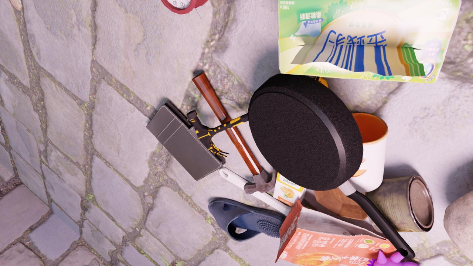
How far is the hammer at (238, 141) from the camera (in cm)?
73.6
